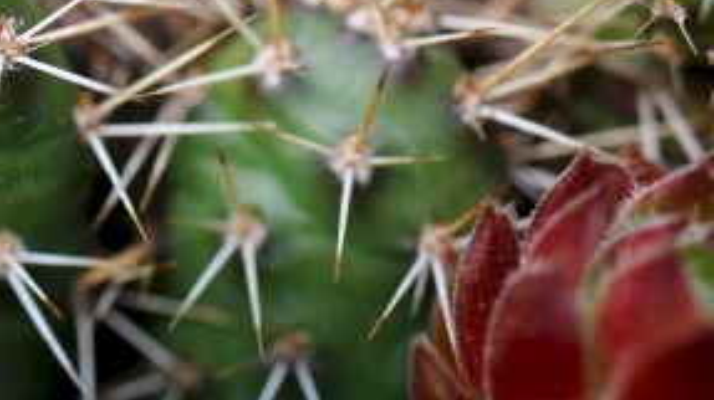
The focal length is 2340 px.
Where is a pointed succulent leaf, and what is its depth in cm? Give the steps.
Location: (481, 289)
Edge pixels: (463, 376), (498, 209)
Size in pixels = sqrt((498 - 463)**2 + (376 - 209)**2) = 171 px
True size ~ 1.1 cm
Depth = focal length * true size / size in pixels = 2340 * 1.1 / 171 = 15.1 cm
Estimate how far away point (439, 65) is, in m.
0.167
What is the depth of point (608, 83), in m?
0.181
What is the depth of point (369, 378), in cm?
17.2
